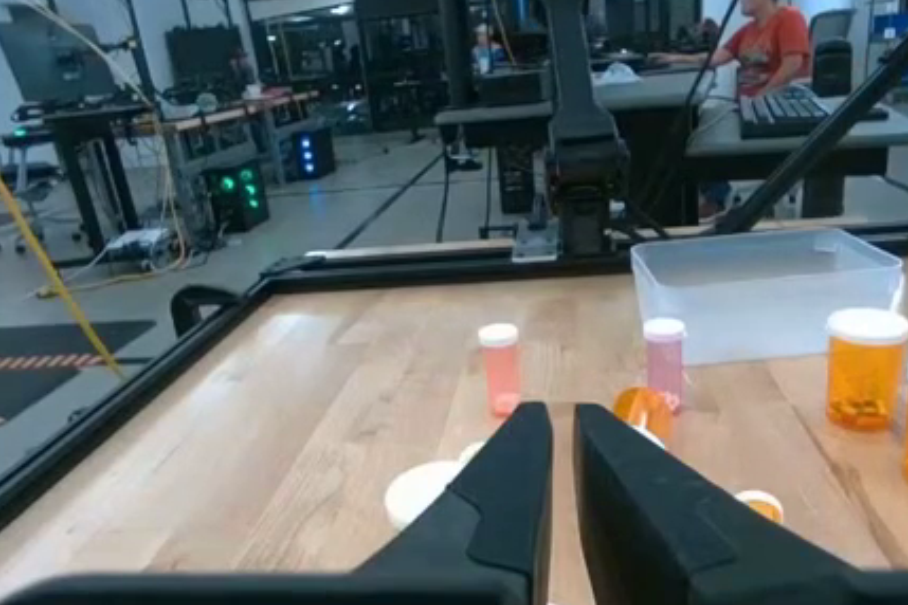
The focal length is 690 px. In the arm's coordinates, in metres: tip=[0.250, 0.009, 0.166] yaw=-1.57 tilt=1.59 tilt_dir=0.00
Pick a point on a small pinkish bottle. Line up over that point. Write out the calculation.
Small pinkish bottle: at (498, 335)
Where the gripper would land: below the picture
Error right in the picture ≈ -0.024 m
Error up in the picture ≈ 0.333 m
Picture right, in the arm's axes = (cos(yaw), sin(yaw)) = (cos(-1.57), sin(-1.57)) = (0.001, -1.000)
Picture up, in the arm's axes = (-sin(yaw), cos(yaw)) = (1.000, 0.001)
Move = error right * picture right + error up * picture up = -0.024 * (0.001, -1.000) + 0.333 * (1.000, 0.001) = (0.333, 0.024) m
Target = tip + move = (0.250, 0.009) + (0.333, 0.024) = (0.583, 0.033) m
Distance to move = sqrt(0.333^2 + 0.024^2) = 0.334 m
Lined up before the move (within 0.02 m)? 0.334 >= 0.02, so no
